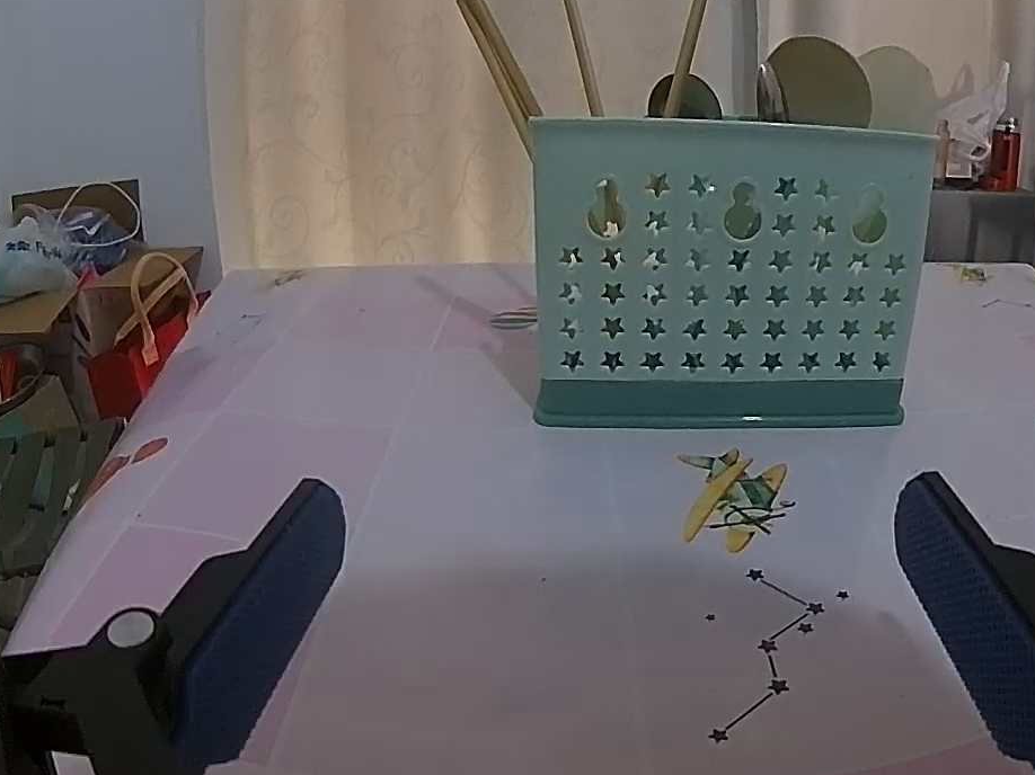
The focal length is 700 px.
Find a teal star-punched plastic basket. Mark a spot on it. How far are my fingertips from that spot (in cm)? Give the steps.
Where the fingertips would meet: at (621, 476), depth ~ 13.1 cm
Teal star-punched plastic basket: at (721, 272), depth ~ 32.4 cm
Ahead = object depth - fingertip depth = 32.4 - 13.1 = 19.3 cm
Right of the fingertips ~ 4.6 cm
Down from the fingertips ~ -4.6 cm
Straight-line distance = sqrt(ahead**2 + right**2 + down**2) = sqrt(19.3**2 + 4.6**2 + (-4.6)**2) = 20.4 cm
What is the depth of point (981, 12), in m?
1.70
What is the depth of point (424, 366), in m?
0.41
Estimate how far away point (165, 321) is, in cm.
108.2
